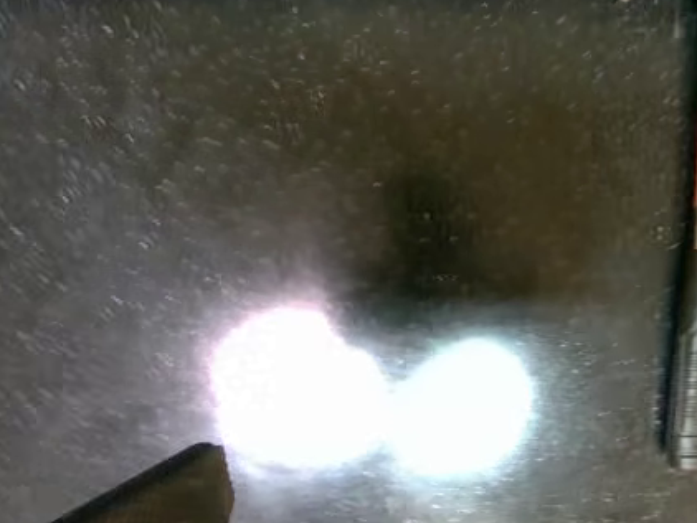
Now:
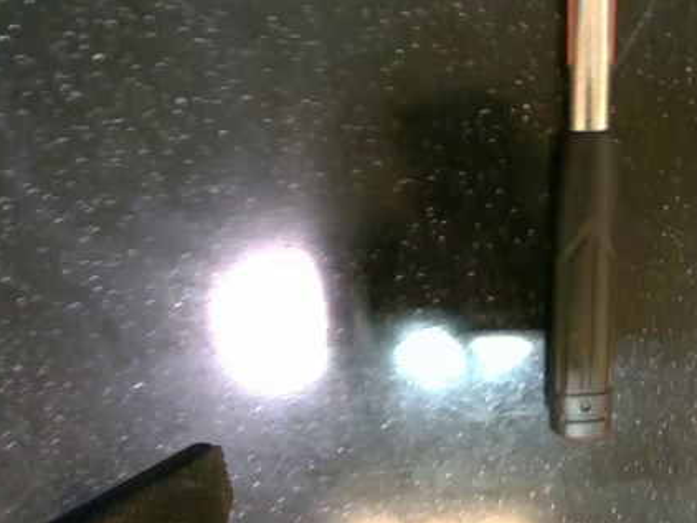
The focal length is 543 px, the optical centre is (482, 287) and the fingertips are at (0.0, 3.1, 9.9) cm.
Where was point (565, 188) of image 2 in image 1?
[691, 287]
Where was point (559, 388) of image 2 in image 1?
[676, 431]
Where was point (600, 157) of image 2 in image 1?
out of view
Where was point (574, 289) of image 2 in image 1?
[695, 357]
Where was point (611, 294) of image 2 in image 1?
out of view
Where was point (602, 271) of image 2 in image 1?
out of view
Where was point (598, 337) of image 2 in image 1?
out of view
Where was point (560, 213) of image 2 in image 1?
[685, 303]
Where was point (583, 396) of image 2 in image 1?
[696, 437]
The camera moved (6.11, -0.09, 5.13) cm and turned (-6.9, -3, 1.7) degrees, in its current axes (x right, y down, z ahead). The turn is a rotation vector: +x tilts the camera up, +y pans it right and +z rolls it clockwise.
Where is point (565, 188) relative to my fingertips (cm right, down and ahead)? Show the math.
In image 1: (691, 287)
Lens distortion: small
Corrected for the turn = (691, 287) rotated by (6.9, 3, -1.7) degrees = (725, 214)
Shift in x = 725 - 565 = 160 px
Pixels from centre = 725 - 482 = 243 px
Depth = (focal length * move right - pixels from centre * move ahead) / shift = (543 * 6.11 - 243 * 5.13) / 160 = (3317.73 - 1246.59) / 160 = 2071.14 / 160 = 12.9 cm
Right of the camera = (x - centre x) * depth / focal length = (565 - 482) * 12.9 / 543 = 2.0 cm
Down from the camera = (y - centre y) * depth / focal length = (188 - 287) * 12.9 / 543 = -2.4 cm
Offset = (right, down, depth) - fingertips = (2.0, -2.4, 12.9) - (0.0, 3.1, 9.9) = (2.0, -5.5, 3.0) cm
If I closed now, would that point be between the fingertips? no
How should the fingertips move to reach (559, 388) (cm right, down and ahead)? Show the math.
In image 1: (676, 431)
Lens distortion: small
Corrected for the turn = (676, 431) rotated by (6.9, 3, -1.7) degrees = (707, 359)
Shift in x = 707 - 559 = 148 px
Pixels from centre = 707 - 482 = 225 px
Depth = (focal length * move right - pixels from centre * move ahead) / shift = (543 * 6.11 - 225 * 5.13) / 148 = (3317.73 - 1154.25) / 148 = 2163.48 / 148 = 14.6 cm
Right of the camera = (x - centre x) * depth / focal length = (559 - 482) * 14.6 / 543 = 2.1 cm
Down from the camera = (y - centre y) * depth / focal length = (388 - 287) * 14.6 / 543 = 2.7 cm
Offset = (right, down, depth) - fingertips = (2.1, 2.7, 14.6) - (0.0, 3.1, 9.9) = (2.1, -0.4, 4.7) cm
If I closed now, would that point be between the fingertips? no
